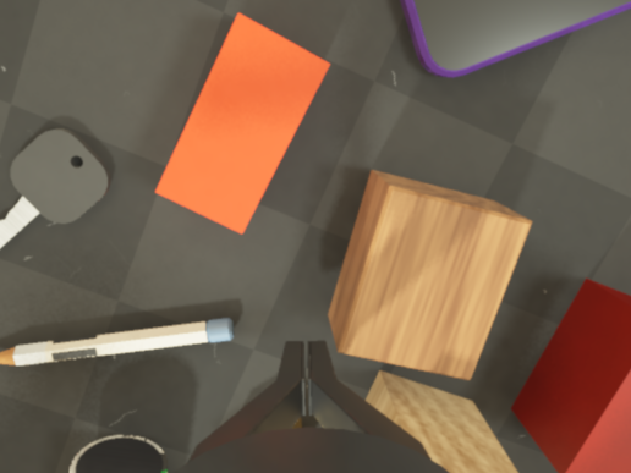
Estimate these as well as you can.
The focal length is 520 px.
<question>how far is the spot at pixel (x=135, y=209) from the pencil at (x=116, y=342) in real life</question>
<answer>~47 mm</answer>
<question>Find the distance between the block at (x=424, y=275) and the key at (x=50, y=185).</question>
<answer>~122 mm</answer>
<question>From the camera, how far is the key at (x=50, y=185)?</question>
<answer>~165 mm</answer>
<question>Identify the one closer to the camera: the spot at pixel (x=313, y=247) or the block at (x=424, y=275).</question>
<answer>the block at (x=424, y=275)</answer>
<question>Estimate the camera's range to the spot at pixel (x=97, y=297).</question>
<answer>~181 mm</answer>
